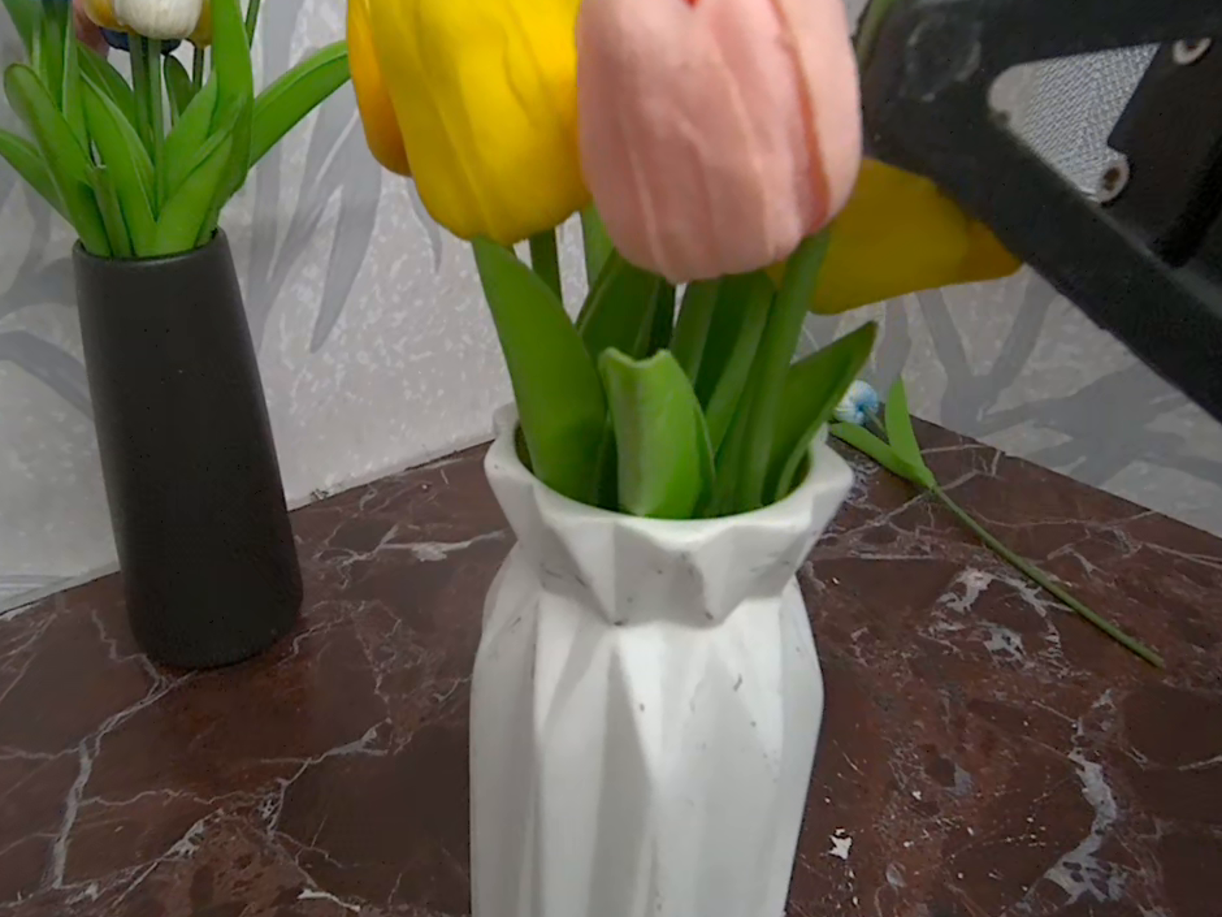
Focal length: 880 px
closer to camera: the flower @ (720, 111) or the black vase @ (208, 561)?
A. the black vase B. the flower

B.

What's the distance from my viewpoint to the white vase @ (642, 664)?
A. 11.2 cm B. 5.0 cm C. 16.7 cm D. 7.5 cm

C.

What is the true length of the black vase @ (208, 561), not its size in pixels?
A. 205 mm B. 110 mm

A.

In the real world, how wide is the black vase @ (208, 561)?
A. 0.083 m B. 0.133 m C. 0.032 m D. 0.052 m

A.

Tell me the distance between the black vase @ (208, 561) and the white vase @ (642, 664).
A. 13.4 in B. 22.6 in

A.

